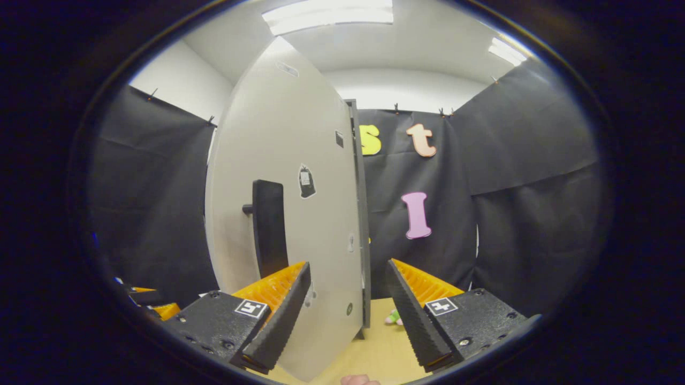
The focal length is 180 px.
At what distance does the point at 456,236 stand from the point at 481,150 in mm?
648

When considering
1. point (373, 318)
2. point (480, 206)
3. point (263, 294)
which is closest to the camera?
point (263, 294)

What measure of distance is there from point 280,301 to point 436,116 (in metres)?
1.46

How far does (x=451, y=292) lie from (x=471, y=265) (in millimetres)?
1243

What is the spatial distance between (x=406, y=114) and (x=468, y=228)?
102.5cm

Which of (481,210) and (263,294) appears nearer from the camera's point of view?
(263,294)

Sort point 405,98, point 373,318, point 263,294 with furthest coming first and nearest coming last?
point 405,98 → point 373,318 → point 263,294

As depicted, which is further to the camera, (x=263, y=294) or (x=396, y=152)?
(x=396, y=152)

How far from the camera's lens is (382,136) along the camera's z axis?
1075mm

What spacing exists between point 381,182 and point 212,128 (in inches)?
55.61

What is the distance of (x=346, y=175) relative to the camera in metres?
0.41

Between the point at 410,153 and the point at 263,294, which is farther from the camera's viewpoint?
the point at 410,153

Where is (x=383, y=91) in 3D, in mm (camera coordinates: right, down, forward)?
(403, -1187, 1375)

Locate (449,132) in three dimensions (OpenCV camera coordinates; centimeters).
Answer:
(78.3, -53.8, 101.4)

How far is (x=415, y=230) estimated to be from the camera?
0.96 m

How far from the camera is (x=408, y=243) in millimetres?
957

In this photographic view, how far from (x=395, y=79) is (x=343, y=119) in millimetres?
1668

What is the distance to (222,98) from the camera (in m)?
1.43

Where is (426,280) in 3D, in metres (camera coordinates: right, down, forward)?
(0.060, 0.069, 0.100)

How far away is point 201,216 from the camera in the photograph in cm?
87.0

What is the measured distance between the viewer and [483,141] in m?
0.75

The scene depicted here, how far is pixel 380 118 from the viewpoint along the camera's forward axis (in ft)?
3.62

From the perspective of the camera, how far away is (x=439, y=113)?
1072 millimetres
